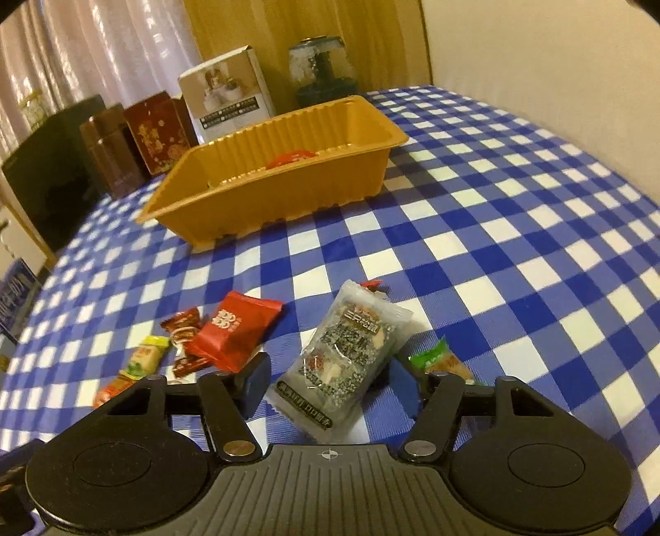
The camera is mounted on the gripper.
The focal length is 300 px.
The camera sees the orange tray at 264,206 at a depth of 0.286 m.
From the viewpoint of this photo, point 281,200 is 0.283 m away.
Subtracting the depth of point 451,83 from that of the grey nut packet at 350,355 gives -0.394 m.
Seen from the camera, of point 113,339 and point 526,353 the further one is point 113,339.
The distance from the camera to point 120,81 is 0.968 m.
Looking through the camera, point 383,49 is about 0.542 m away.
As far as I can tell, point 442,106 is 0.477 m from the camera.
